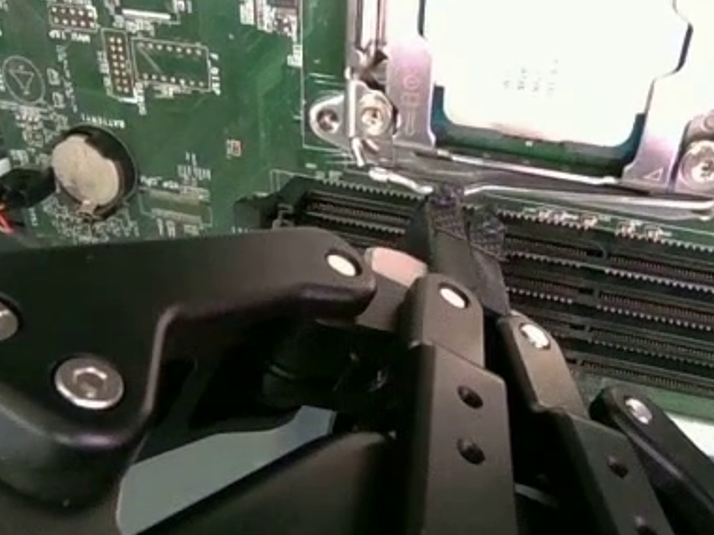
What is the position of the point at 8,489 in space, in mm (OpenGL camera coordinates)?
(-32, -21, -70)

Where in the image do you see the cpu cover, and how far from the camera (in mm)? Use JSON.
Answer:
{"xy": [388, 27], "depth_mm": 153}

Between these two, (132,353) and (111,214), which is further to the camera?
(111,214)

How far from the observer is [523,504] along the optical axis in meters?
0.09

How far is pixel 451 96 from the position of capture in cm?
15.4

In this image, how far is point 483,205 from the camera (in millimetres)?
172

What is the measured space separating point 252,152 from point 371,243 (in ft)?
0.12

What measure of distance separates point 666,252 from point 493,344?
6.3 cm

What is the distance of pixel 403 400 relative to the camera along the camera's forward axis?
92 millimetres

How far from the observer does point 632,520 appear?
0.08 m

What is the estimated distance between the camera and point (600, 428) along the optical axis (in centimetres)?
9.9

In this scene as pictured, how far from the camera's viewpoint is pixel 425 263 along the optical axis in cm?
13.6

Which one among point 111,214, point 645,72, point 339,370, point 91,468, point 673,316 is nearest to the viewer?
point 91,468

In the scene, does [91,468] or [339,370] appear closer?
[91,468]

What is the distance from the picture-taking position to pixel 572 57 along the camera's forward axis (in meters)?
0.14

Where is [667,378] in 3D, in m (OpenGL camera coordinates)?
(0.076, -0.027, -0.177)

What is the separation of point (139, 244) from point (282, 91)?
0.09 m

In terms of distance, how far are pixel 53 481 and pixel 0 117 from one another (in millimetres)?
166
